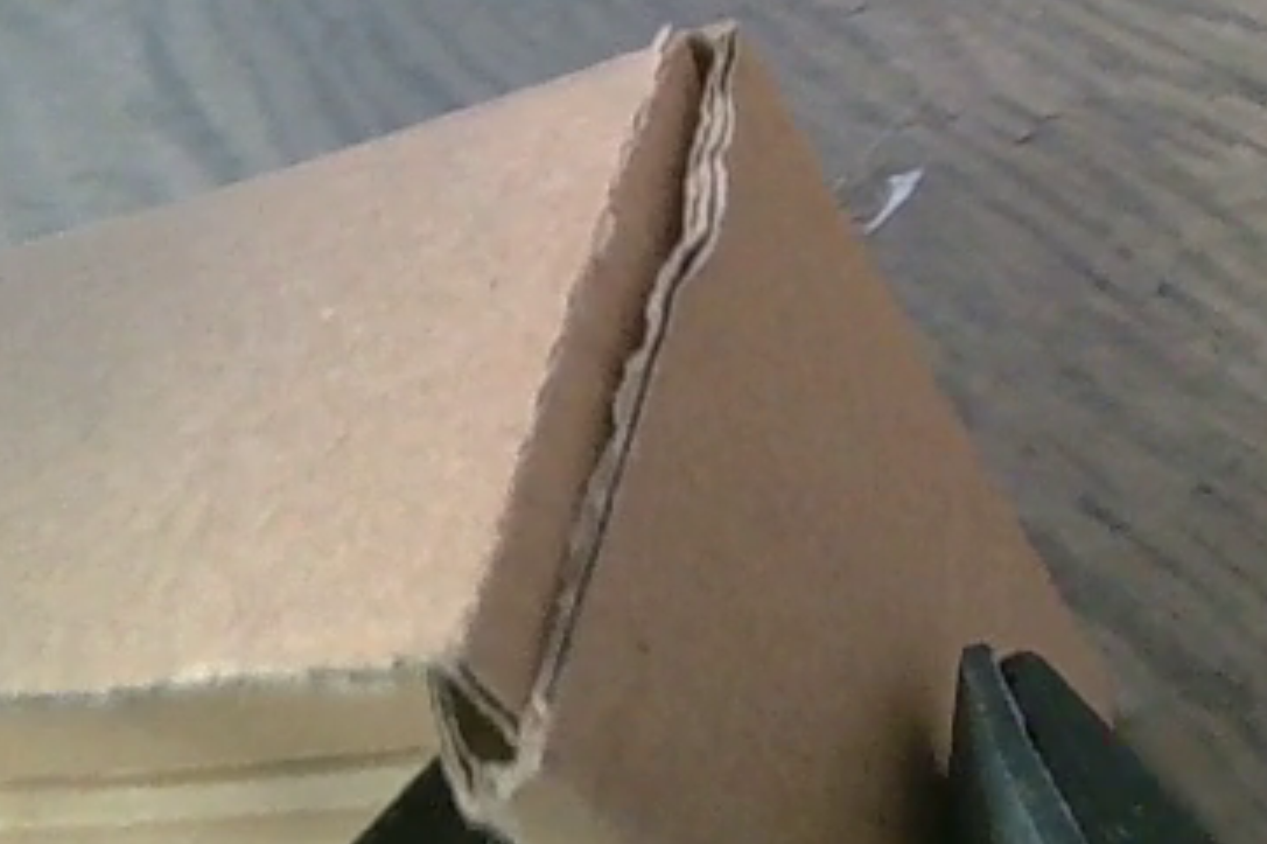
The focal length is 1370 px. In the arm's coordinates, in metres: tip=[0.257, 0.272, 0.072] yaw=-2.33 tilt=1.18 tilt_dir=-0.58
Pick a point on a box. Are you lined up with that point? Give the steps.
Box: pixel (768, 558)
Where the gripper would land if it went straight down: (782, 734)
Offset right in the picture ≈ 0.008 m
Offset up in the picture ≈ 0.003 m
Picture right, in the arm's axes = (cos(yaw), sin(yaw)) = (cos(-2.33), sin(-2.33)) = (-0.688, -0.725)
Picture up, in the arm's axes = (-sin(yaw), cos(yaw)) = (0.725, -0.688)
Move = offset right × picture right + offset up × picture up = 0.008 × (-0.688, -0.725) + 0.003 × (0.725, -0.688) = (-0.003, -0.008) m
Goal = tip + move = (0.257, 0.272) + (-0.003, -0.008) = (0.254, 0.264) m
Length of the move = √((-0.003)² + (-0.008)²) = 0.009 m
Lined up (within 0.02 m)? 0.009 < 0.02, so yes
